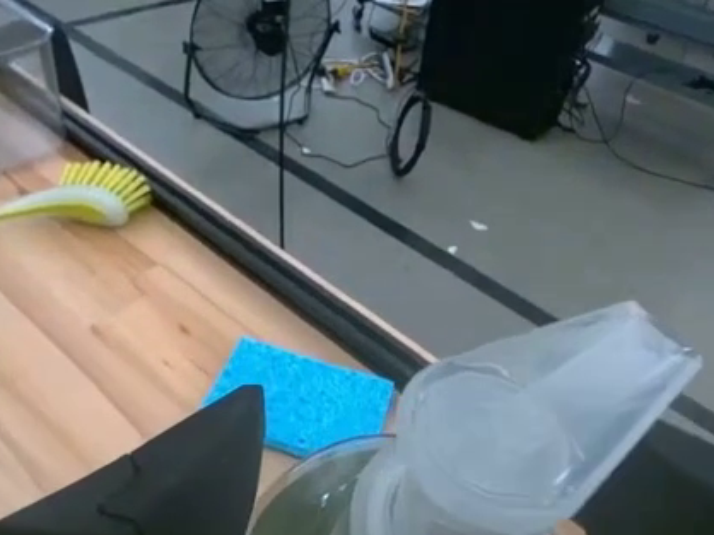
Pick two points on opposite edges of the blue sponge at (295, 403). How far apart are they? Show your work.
Physical span ~ 10.2 cm
Opposite edges: (216, 380), (379, 429)
Apparent span = sqrt((379 - 216)**2 + (429 - 380)**2) = 170 px
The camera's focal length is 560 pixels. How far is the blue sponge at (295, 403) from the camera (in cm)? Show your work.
Distance from the camera = focal length * physical span / apparent span = 560 * 10.2 / 170 = 33.6 cm
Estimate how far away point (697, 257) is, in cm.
187.7
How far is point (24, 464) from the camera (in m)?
0.299
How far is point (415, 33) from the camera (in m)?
2.610
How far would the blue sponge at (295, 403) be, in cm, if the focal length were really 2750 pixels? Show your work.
Distance from the camera = focal length * physical span / apparent span = 2750 * 10.2 / 170 = 165.0 cm
